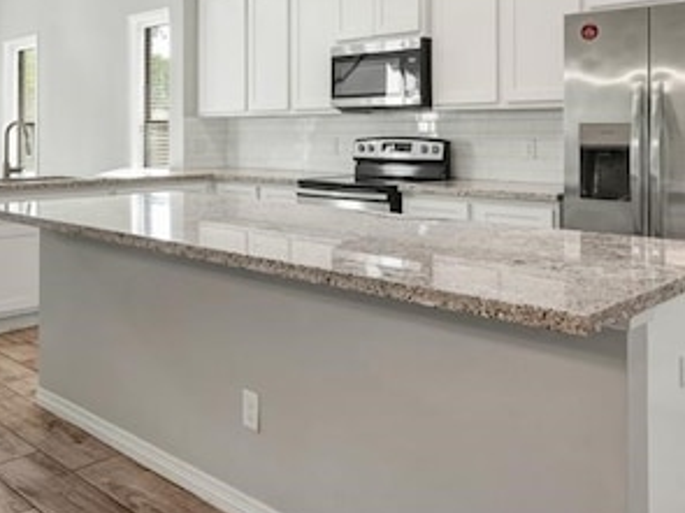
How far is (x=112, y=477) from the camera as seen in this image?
2806 mm

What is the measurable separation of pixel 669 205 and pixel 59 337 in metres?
2.60

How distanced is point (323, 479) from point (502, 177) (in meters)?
3.08

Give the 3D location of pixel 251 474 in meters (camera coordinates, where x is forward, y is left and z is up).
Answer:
(2.47, 0.28, -0.67)

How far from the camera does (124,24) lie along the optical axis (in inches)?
301

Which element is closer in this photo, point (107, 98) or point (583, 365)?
point (583, 365)

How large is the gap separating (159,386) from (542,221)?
6.90 ft

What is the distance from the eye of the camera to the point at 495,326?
1772 mm

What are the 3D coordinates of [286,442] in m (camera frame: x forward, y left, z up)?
(2.33, 0.16, -0.54)

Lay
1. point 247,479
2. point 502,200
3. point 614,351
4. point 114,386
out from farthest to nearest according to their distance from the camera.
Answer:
point 502,200 → point 114,386 → point 247,479 → point 614,351

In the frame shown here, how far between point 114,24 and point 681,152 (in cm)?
612

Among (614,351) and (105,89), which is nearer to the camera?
(614,351)

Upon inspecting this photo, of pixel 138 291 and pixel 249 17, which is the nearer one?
pixel 138 291

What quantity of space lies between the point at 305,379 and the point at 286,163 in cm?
428

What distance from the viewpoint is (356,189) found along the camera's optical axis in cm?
477

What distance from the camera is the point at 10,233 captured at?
486cm

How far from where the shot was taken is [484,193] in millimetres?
4186

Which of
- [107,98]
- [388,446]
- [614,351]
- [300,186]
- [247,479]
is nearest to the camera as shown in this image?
[614,351]

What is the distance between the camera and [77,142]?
8.34 m

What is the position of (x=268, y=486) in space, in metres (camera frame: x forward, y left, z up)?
(2.41, 0.23, -0.69)

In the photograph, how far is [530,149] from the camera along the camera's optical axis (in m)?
4.77

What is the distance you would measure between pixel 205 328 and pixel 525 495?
122 centimetres

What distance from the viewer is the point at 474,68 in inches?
180
